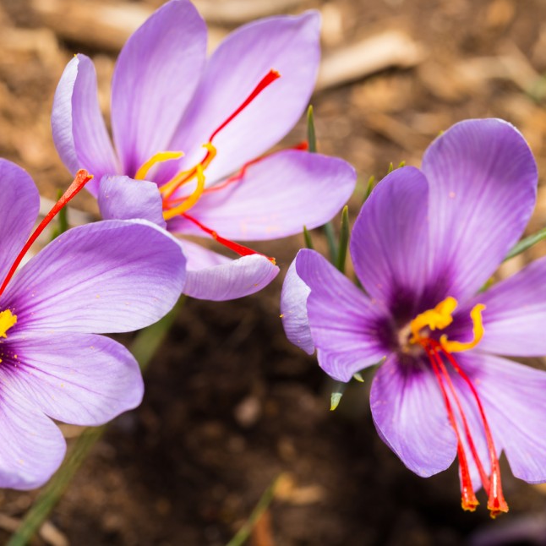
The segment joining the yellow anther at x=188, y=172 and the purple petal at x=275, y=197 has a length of 1.6 centimeters.
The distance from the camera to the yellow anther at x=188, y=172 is 24.2 centimeters.
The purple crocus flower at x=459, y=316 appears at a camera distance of 24.3 centimeters.
